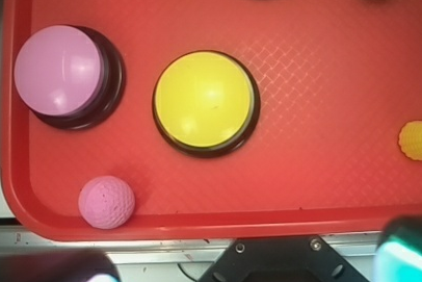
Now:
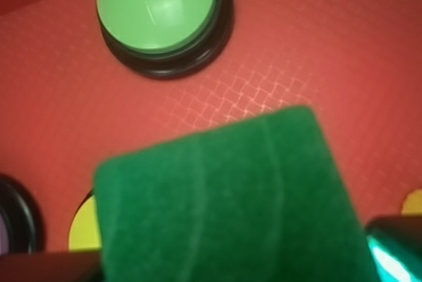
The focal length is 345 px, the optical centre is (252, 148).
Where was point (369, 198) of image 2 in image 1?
[377, 120]
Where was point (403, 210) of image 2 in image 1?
[400, 134]
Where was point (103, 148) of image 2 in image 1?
[188, 35]
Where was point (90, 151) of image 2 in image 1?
[178, 35]
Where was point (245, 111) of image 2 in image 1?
[302, 35]
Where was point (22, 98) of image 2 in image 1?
out of view
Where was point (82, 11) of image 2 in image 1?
out of view
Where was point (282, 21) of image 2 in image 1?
out of view
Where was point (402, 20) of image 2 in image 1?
out of view
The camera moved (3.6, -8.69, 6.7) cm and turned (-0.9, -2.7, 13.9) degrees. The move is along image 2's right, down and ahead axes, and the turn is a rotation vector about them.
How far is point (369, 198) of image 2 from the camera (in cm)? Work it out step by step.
In image 1: (377, 120)
Lens distortion: small
With the camera's turn undone = (377, 120) rotated by (0.9, 2.7, -13.9) degrees = (385, 82)
Parallax in y = 82 - 198 = -116 px
Pixels from centre = 82 - 148 = -66 px
Depth = (focal length * move down - pixels from centre * move ahead) / parallax = (345 * (-8.69) - (-66) * 6.7) / (-116) = (-2998.05 - (-442.2)) / (-116) = -2555.85 / (-116) = 22.0 cm
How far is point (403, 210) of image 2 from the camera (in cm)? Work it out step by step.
In image 1: (400, 134)
Lens distortion: small
With the camera's turn undone = (400, 134) rotated by (0.9, 2.7, -13.9) degrees = (411, 90)
Parallax in y = 90 - 210 = -120 px
Pixels from centre = 90 - 148 = -58 px
Depth = (focal length * move down - pixels from centre * move ahead) / parallax = (345 * (-8.69) - (-58) * 6.7) / (-120) = (-2998.05 - (-388.6)) / (-120) = -2609.45 / (-120) = 21.7 cm
